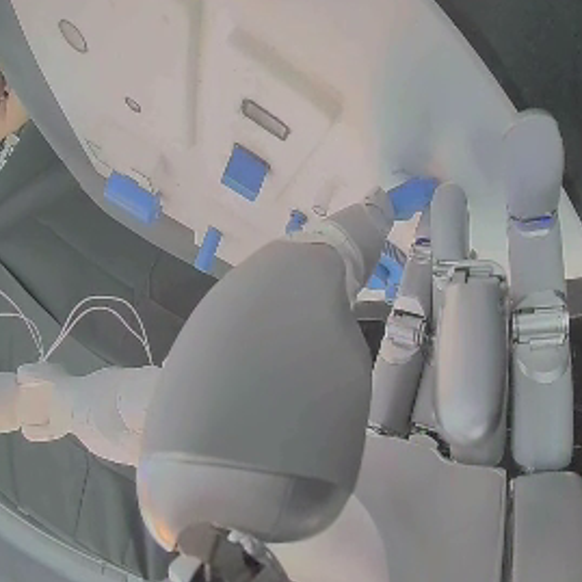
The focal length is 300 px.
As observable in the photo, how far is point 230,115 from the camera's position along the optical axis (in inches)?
5.28

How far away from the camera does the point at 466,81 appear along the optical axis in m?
0.08

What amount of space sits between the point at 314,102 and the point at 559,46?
0.09 m

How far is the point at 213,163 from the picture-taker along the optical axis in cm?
19.1

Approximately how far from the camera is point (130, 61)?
0.13 metres

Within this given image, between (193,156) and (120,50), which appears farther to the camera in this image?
(193,156)

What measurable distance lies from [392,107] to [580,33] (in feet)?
0.23

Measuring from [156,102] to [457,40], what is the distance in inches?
6.10

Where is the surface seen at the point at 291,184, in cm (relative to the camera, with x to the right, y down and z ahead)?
(-0.1, -5.3, 17.9)

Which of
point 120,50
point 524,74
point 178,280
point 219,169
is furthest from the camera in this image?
point 178,280

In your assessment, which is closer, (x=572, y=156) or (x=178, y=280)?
(x=572, y=156)

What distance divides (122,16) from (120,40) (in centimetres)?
1.6

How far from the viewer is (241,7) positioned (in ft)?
0.28

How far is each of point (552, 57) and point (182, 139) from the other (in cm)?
19.3

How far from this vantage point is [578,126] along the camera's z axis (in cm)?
6.4

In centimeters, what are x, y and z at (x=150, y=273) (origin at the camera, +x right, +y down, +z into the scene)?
(-61.5, -5.1, 122.3)

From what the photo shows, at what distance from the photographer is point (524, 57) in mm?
61

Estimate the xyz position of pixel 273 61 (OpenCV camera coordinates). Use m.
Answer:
(-0.009, -0.070, 0.099)

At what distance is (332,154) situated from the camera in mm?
138

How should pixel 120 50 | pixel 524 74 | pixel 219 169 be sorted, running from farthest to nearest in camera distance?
pixel 219 169, pixel 120 50, pixel 524 74

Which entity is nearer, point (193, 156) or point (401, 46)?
point (401, 46)

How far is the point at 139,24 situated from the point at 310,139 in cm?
9.0

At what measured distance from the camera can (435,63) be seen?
0.251 ft
